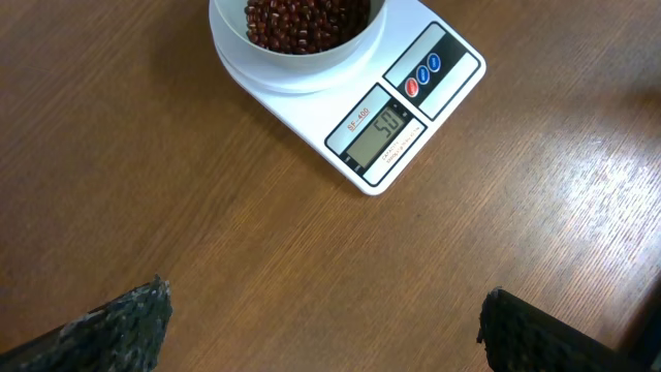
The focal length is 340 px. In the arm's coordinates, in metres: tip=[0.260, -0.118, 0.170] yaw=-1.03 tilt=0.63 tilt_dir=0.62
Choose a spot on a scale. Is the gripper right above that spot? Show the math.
Scale: at (366, 109)
Where the gripper would land: (341, 265)
Gap right in the picture ≈ 0.020 m
Gap up in the picture ≈ 0.125 m
Picture right, in the arm's axes = (cos(yaw), sin(yaw)) = (cos(-1.03), sin(-1.03)) = (0.515, -0.857)
Picture up, in the arm's axes = (-sin(yaw), cos(yaw)) = (0.857, 0.515)
Move = gap right * picture right + gap up * picture up = 0.020 * (0.515, -0.857) + 0.125 * (0.857, 0.515) = (0.117, 0.047) m
Target = tip + move = (0.260, -0.118) + (0.117, 0.047) = (0.377, -0.071) m
Length of the move = sqrt(0.117^2 + 0.047^2) = 0.126 m
Lined up (within 0.02 m)? 0.126 >= 0.02, so no
